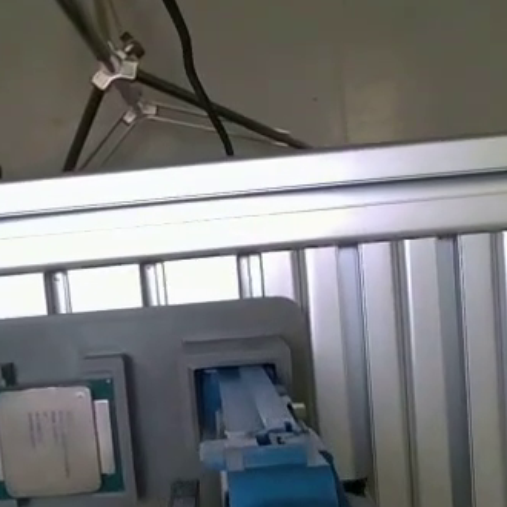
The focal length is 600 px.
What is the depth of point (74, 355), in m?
0.240
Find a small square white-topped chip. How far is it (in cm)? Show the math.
Location: (46, 429)
Edge pixels: (42, 387), (53, 495)
Size in the image = sqrt((53 - 42)**2 + (495 - 387)**2) = 109 px
Real size ~ 4.3 cm
Distance from the camera = focal length * real size / size in the image = 600 * 4.3 / 109 = 23.7 cm
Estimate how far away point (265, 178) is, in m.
0.241
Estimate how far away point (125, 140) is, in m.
1.001
